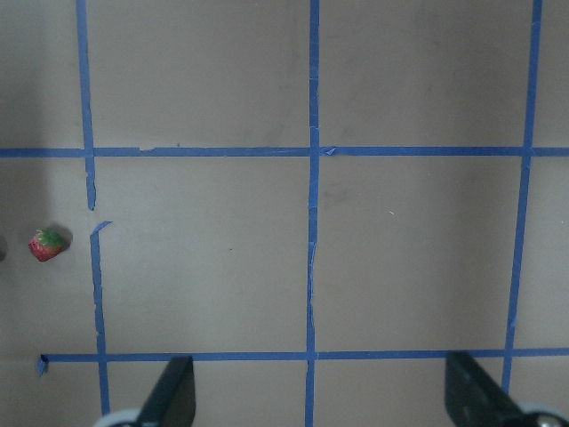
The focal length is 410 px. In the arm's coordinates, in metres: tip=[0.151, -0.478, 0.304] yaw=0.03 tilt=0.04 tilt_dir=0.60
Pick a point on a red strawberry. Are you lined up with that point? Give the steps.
Red strawberry: pixel (46, 244)
Where the gripper would land: (291, 242)
Offset right in the image: about -0.259 m
Offset up in the image: about 0.009 m
Image right, in the arm's axes = (cos(yaw), sin(yaw)) = (cos(0.03), sin(0.03)) = (1.000, 0.030)
Image up, in the arm's axes = (-sin(yaw), cos(yaw)) = (-0.030, 1.000)
Move = offset right * image right + offset up * image up = -0.259 * (1.000, 0.030) + 0.009 * (-0.030, 1.000) = (-0.259, 0.001) m
Goal = tip + move = (0.151, -0.478) + (-0.259, 0.001) = (-0.108, -0.477) m
Length of the move = sqrt((-0.259)^2 + 0.001^2) = 0.259 m
Lined up (within 0.02 m)? 0.259 >= 0.02, so no
